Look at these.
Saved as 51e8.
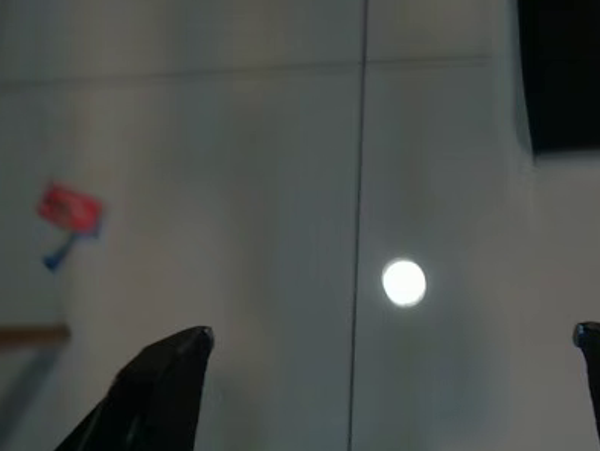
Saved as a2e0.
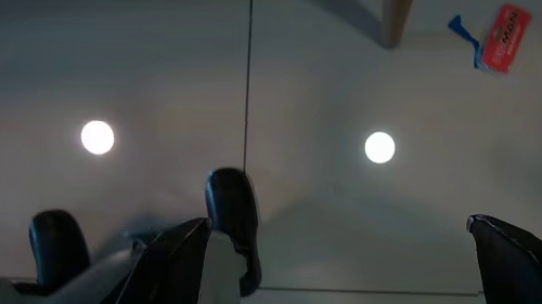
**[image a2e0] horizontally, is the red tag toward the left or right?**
right

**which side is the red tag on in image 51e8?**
left

